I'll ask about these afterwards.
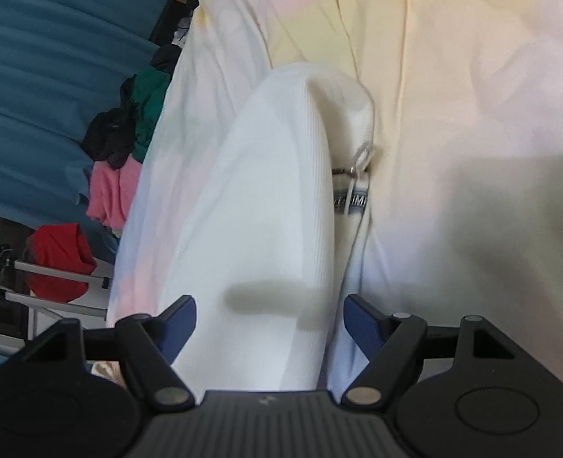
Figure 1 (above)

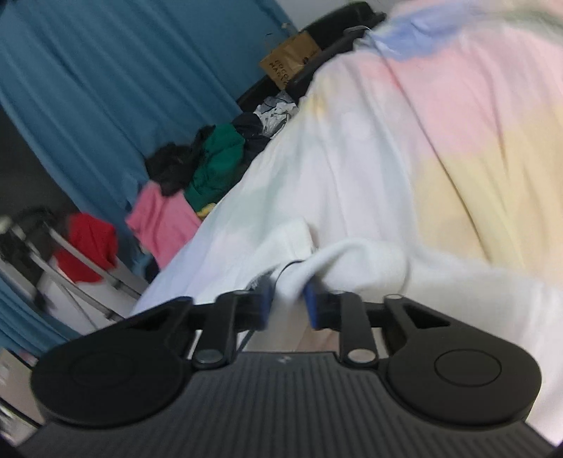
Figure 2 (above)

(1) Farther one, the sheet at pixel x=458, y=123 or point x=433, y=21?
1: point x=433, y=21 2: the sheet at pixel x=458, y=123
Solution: 1: point x=433, y=21
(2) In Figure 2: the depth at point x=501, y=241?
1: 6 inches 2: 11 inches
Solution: 1: 6 inches
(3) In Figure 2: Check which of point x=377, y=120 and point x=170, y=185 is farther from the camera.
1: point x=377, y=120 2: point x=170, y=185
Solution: 2: point x=170, y=185
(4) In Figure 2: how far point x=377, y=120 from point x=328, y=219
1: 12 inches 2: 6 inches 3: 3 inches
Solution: 2: 6 inches
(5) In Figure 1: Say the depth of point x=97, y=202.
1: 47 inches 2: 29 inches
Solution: 1: 47 inches
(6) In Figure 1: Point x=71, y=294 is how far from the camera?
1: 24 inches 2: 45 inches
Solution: 2: 45 inches
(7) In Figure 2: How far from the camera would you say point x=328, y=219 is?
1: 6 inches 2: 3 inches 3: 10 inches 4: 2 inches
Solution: 3: 10 inches
